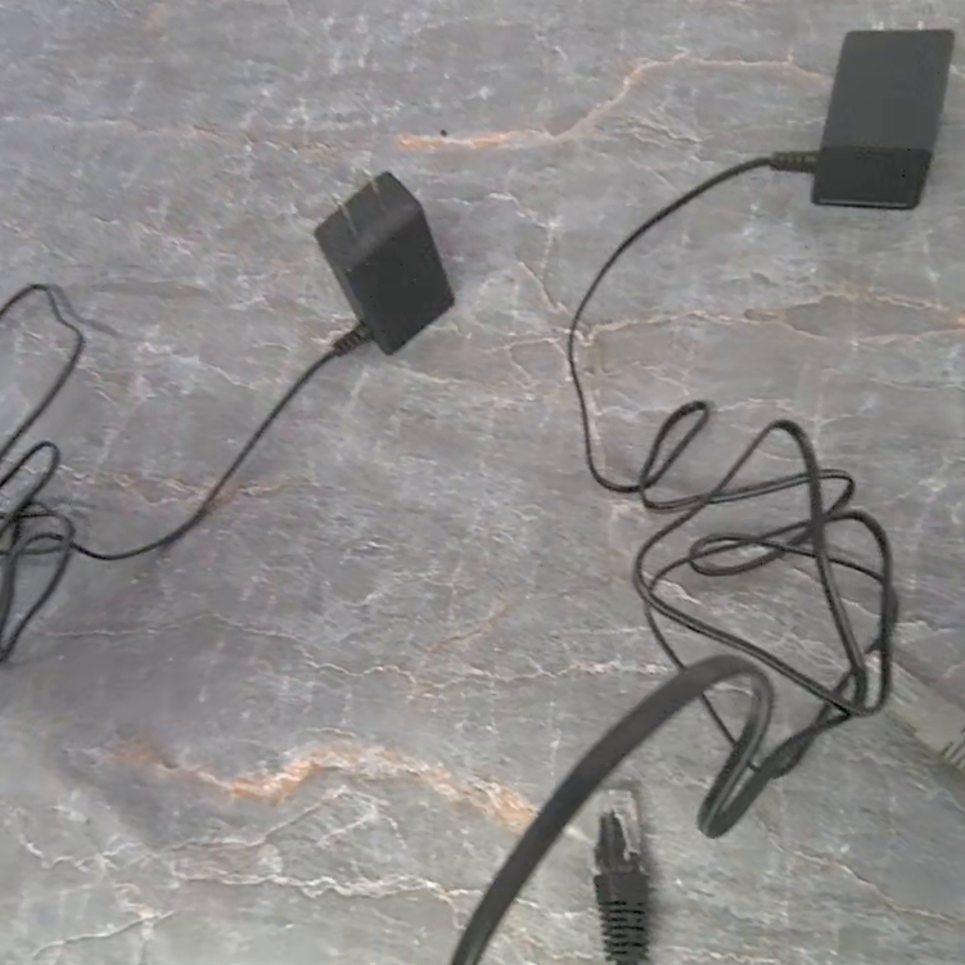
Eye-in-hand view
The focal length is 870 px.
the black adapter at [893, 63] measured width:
3 cm.
